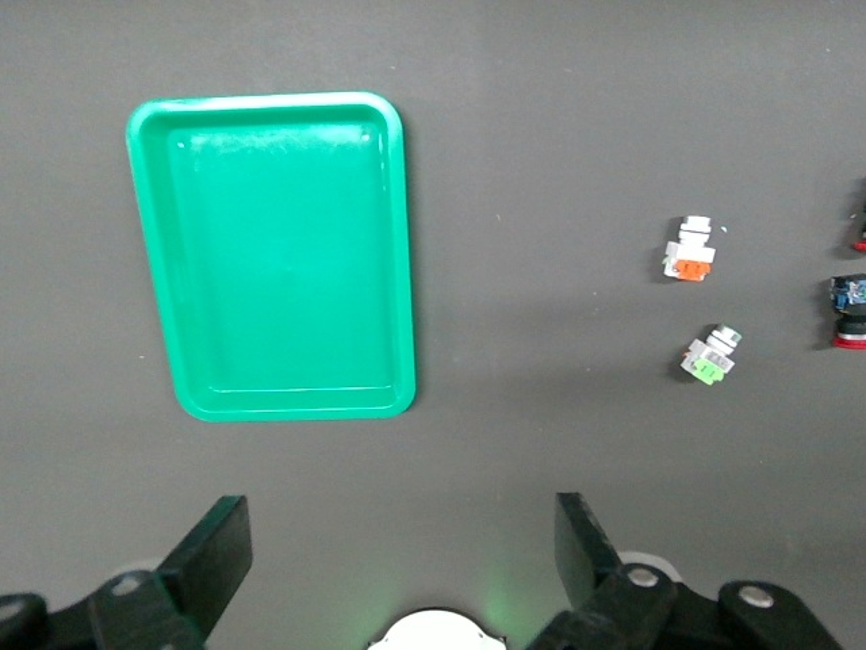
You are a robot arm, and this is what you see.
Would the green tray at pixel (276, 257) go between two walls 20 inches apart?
Yes
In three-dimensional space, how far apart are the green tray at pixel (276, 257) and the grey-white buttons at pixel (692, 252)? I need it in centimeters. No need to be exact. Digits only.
43
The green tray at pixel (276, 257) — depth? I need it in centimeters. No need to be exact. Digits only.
55
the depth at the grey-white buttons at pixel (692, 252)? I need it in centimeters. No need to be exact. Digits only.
52
